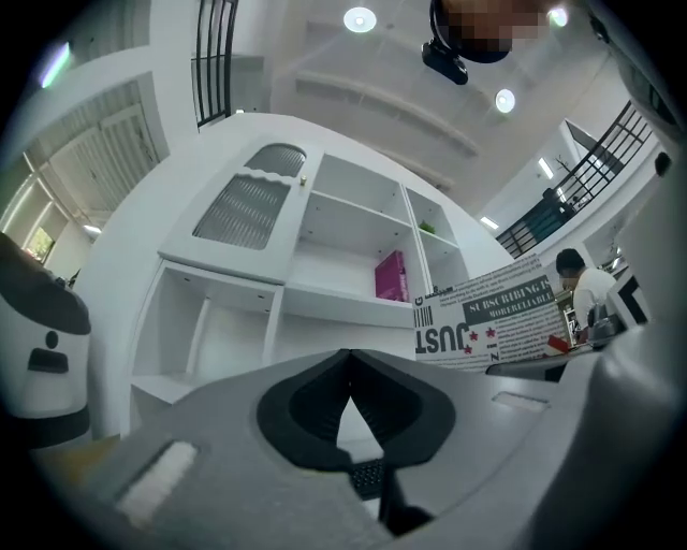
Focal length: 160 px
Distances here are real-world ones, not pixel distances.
The distance separating the point at (222, 275) and the point at (357, 145) is roughly 81.2 inches.
The point at (218, 150) is at a depth of 33.5 inches.
The range from the camera to the point at (392, 256) is 24.5 inches.
In the comparison between the point at (218, 173) and the point at (222, 275), the closer to the camera is the point at (222, 275).
The segment joining the point at (392, 256) and the point at (218, 173) has a length of 26.1 inches.
Measured in 3D, the distance from the point at (256, 264) to the point at (218, 150) is 51.0 inches.
